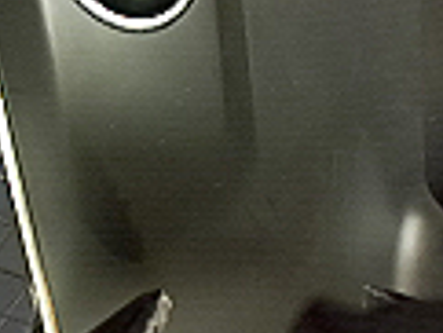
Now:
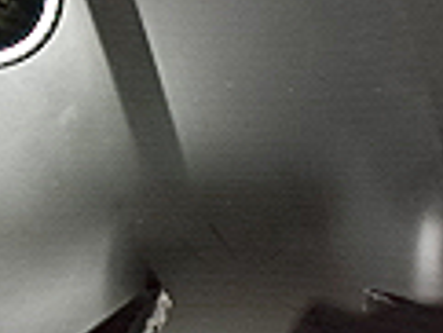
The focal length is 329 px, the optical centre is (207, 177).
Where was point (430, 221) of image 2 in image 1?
[410, 217]
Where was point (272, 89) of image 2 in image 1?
[324, 92]
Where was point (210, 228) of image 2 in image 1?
[262, 200]
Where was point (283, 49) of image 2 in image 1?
[336, 60]
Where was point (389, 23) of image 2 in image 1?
[408, 55]
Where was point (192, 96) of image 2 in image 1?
[267, 86]
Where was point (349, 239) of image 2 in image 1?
[356, 222]
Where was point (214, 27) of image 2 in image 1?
[291, 30]
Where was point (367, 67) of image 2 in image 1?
[389, 87]
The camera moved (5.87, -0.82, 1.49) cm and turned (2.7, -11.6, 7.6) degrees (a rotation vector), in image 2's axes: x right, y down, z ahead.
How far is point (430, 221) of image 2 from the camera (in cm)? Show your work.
Same point in image 1: (410, 217)
Lens distortion: small
With the camera's turn undone = (410, 217) rotated by (-2.7, 11.6, -7.6) degrees = (524, 204)
Disparity in x = 524 - 430 = 94 px
Pixels from centre = 524 - 207 = 317 px
Depth = (focal length · move right - pixels from centre · move ahead) / disparity = (329 · 5.87 - 317 · 1.49) / 94 = (1931.23 - 472.33) / 94 = 1458.9 / 94 = 15.5 cm
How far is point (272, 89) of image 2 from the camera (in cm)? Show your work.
Same point in image 1: (324, 92)
Lens distortion: small
With the camera's turn undone = (324, 92) rotated by (-2.7, 11.6, -7.6) degrees = (391, 81)
Disparity in x = 391 - 272 = 119 px
Pixels from centre = 391 - 207 = 184 px
Depth = (focal length · move right - pixels from centre · move ahead) / disparity = (329 · 5.87 - 184 · 1.49) / 119 = (1931.23 - 274.16) / 119 = 1657.07 / 119 = 13.9 cm
